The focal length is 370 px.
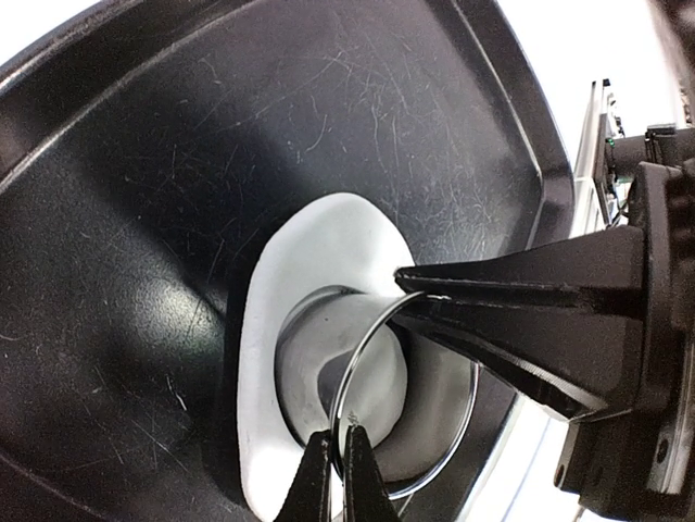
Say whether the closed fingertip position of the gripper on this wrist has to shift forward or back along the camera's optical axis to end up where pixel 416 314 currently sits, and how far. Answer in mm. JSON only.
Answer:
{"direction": "forward", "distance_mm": 21}

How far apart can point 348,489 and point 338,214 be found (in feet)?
0.289

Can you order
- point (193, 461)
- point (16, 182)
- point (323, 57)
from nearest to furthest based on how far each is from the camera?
1. point (16, 182)
2. point (193, 461)
3. point (323, 57)

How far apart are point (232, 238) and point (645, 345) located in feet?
0.373

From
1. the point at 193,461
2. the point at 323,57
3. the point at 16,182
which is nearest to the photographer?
the point at 16,182

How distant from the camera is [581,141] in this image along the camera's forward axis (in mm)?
351

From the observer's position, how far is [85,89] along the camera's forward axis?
0.254 ft

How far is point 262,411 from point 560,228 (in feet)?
0.819

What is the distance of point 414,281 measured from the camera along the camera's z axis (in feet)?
0.380

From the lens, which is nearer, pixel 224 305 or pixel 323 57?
pixel 224 305

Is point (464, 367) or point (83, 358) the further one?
point (464, 367)

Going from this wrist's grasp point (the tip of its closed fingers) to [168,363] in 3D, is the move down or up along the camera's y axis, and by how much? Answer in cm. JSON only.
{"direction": "up", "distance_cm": 2.2}

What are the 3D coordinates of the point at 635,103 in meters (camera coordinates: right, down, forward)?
(0.510, -0.257, 0.450)

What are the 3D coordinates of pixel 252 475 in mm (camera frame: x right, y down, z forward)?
(-27, 70, 101)

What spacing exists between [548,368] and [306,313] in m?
0.075

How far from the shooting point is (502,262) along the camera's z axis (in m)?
0.097

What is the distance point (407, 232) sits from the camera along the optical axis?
0.154m

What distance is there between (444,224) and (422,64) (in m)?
0.081

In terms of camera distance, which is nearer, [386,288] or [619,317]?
[619,317]

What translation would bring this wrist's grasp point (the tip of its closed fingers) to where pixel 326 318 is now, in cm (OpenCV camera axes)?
(-0.3, -3.3, 2.3)

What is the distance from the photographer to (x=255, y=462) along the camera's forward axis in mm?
102

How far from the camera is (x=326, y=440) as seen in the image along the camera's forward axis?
0.085 m

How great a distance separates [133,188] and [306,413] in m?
0.083

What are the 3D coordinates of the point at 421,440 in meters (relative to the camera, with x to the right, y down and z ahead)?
(0.033, 0.072, 0.128)

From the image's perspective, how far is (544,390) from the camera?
0.105m

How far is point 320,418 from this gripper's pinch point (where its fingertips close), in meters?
0.012

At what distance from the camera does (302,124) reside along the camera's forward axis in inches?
4.80
